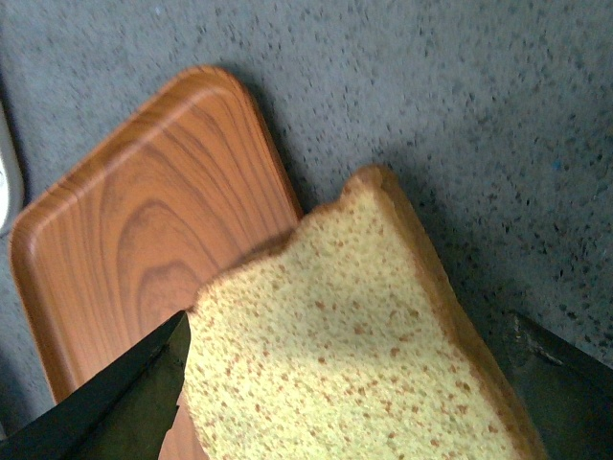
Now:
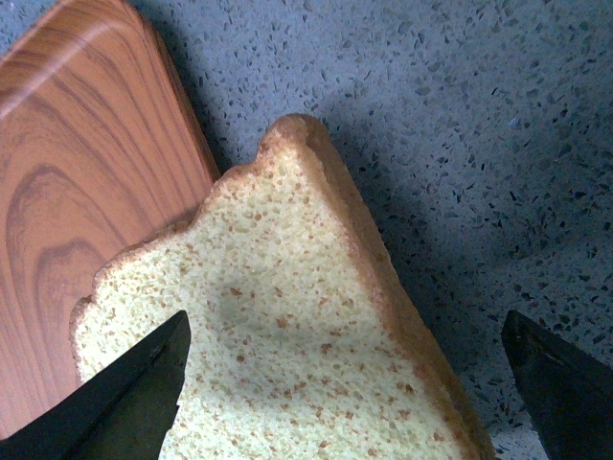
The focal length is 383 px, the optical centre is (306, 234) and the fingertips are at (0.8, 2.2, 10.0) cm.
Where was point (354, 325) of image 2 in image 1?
[419, 332]
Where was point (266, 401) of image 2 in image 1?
[343, 396]
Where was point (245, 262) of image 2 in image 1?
[329, 280]
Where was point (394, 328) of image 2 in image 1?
[453, 335]
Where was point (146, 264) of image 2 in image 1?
[243, 281]
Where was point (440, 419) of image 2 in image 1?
[493, 413]
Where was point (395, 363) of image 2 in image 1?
[454, 365]
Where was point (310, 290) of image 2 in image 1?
[383, 304]
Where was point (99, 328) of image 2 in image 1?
[198, 334]
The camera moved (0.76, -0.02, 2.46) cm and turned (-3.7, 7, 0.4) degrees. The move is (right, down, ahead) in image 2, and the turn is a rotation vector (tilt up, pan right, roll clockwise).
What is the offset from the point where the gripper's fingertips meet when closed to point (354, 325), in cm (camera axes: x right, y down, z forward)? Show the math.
In image 1: (419, 332)
Lens distortion: small
Without the rotation = (419, 332) rotated by (3.7, -7, -0.4) degrees = (369, 303)
Disparity in y = 303 - 325 = -22 px
Pixels from centre = 303 - 234 = 69 px
Depth = (focal length * move down - pixels from centre * move ahead) / disparity = (383 * (-0.02) - 69 * 2.46) / (-22) = (-7.66 - 169.74) / (-22) = -177.4 / (-22) = 8.1 cm
Right of the camera = (x - centre x) * depth / focal length = (354 - 306) * 8.1 / 383 = 1.0 cm
Down from the camera = (y - centre y) * depth / focal length = (325 - 234) * 8.1 / 383 = 1.9 cm
From the fingertips = (right, down, depth) - fingertips = (1.0, 1.9, 8.1) - (0.8, 2.2, 10.0) = (0.2, -0.3, -1.9) cm
Between the fingers? maybe
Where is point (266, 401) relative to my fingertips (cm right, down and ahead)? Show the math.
In image 1: (343, 396)
Lens distortion: small
Without the rotation = (343, 396) rotated by (3.7, -7, -0.4) degrees = (297, 367)
Disparity in y = 367 - 401 = -34 px
Pixels from centre = 367 - 234 = 133 px
Depth = (focal length * move down - pixels from centre * move ahead) / disparity = (383 * (-0.02) - 133 * 2.46) / (-34) = (-7.66 - 327.18) / (-34) = -334.84 / (-34) = 9.8 cm
Right of the camera = (x - centre x) * depth / focal length = (266 - 306) * 9.8 / 383 = -1.0 cm
Down from the camera = (y - centre y) * depth / focal length = (401 - 234) * 9.8 / 383 = 4.3 cm
From the fingertips = (right, down, depth) - fingertips = (-1.0, 4.3, 9.8) - (0.8, 2.2, 10.0) = (-1.8, 2.1, -0.2) cm
Between the fingers? maybe
